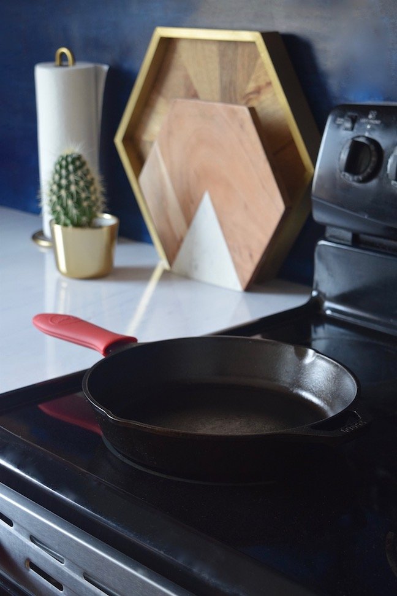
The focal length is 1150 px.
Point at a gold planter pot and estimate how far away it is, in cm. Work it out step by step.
Location: (86, 247)
Opposite edges: (56, 262), (117, 232)
Size in pixels = √((117 − 56)² + (262 − 232)²) = 68 px
Actual size ≈ 10.3 cm
Depth = focal length × actual size / size in pixels = 1150 × 10.3 / 68 = 174.2 cm
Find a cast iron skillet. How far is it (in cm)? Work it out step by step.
Location: (212, 402)
Opposite edges: (35, 326), (366, 421)
Size in pixels = √((366 − 35)² + (421 − 326)²) = 344 px
Actual size ≈ 36.6 cm
Depth = focal length × actual size / size in pixels = 1150 × 36.6 / 344 = 122.4 cm
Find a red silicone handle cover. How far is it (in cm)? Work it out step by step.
Location: (79, 332)
Opposite edges: (32, 320), (135, 340)
Size in pixels = √((135 − 32)² + (340 − 320)²) = 105 px
Actual size ≈ 11.8 cm
Depth = focal length × actual size / size in pixels = 1150 × 11.8 / 105 = 129.2 cm
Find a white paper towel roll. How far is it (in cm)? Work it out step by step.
Location: (67, 116)
Opposite edges: (46, 236), (77, 62)
Size in pixels = √((77 − 46)² + (236 − 62)²) = 177 px
Actual size ≈ 28.6 cm
Depth = focal length × actual size / size in pixels = 1150 × 28.6 / 177 = 185.8 cm
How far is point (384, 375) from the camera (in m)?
1.324
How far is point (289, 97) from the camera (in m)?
1.600
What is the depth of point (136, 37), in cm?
184.6
